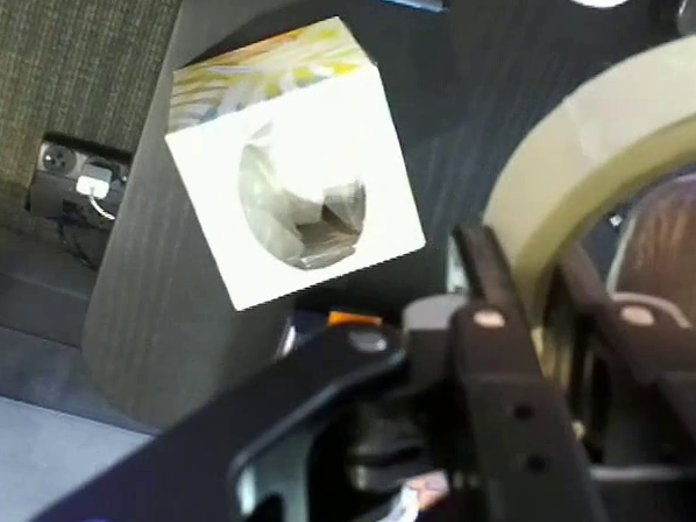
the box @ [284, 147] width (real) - 11 cm
